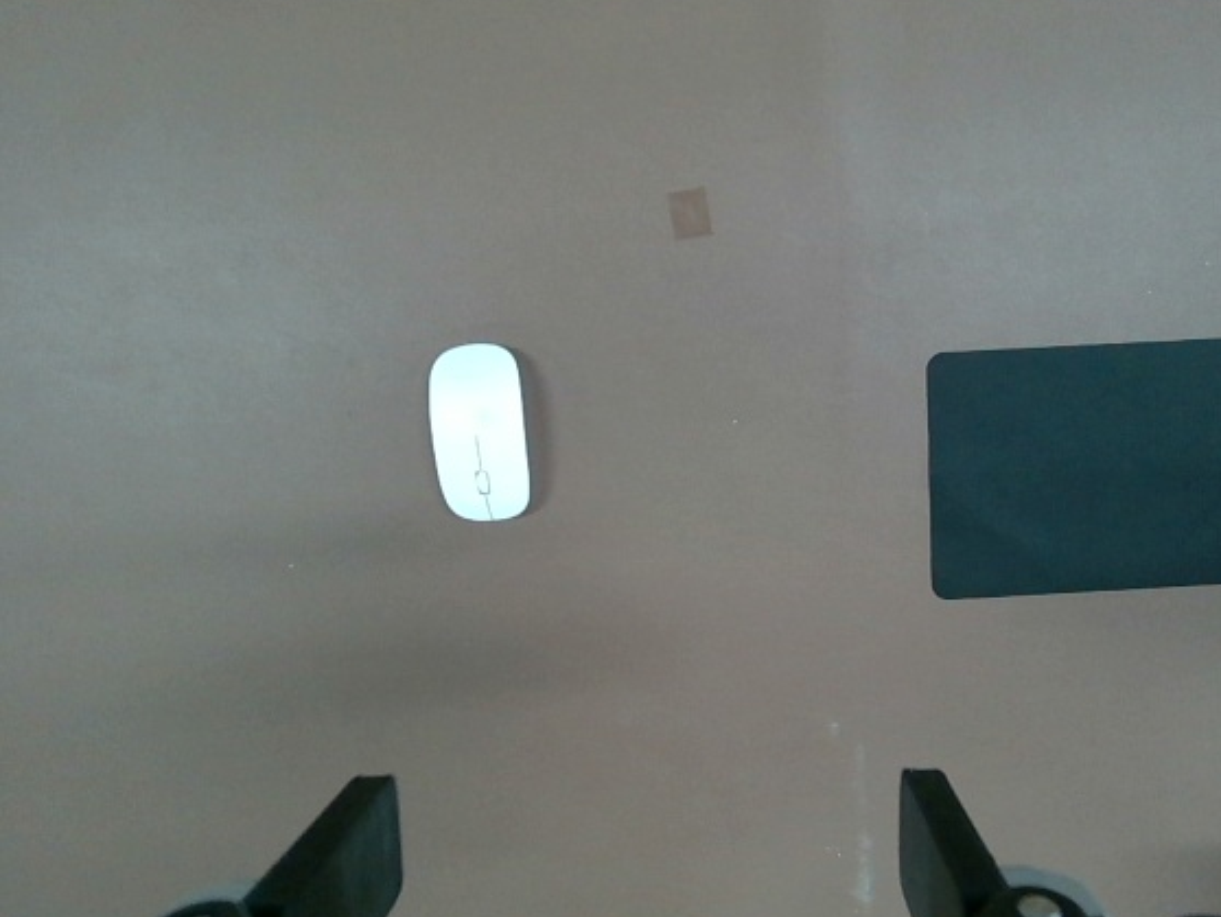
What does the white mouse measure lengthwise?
0.111 m
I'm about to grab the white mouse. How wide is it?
0.060 m
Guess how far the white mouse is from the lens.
0.531 m
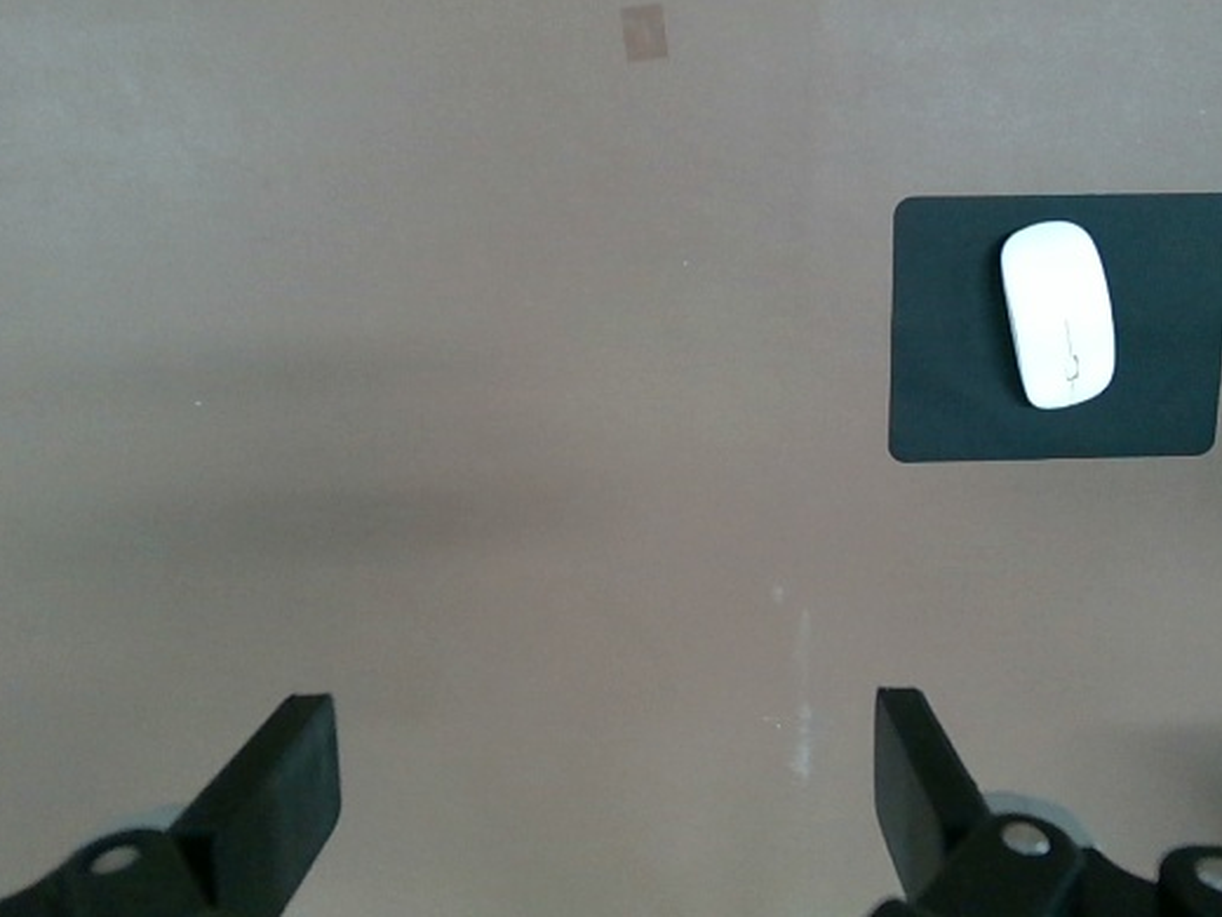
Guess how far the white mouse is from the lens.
0.527 m
